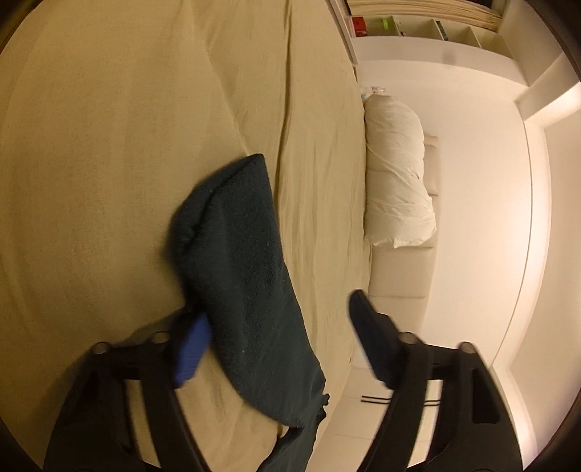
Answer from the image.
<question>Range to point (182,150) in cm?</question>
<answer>9.0</answer>
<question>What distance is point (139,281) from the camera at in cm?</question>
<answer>7.7</answer>
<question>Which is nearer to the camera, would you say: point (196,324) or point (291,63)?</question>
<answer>point (196,324)</answer>
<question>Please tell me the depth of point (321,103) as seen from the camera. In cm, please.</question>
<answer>29.2</answer>
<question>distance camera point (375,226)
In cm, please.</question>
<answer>109.0</answer>
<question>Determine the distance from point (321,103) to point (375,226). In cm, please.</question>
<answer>91.3</answer>
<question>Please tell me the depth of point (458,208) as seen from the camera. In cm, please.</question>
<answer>150.3</answer>
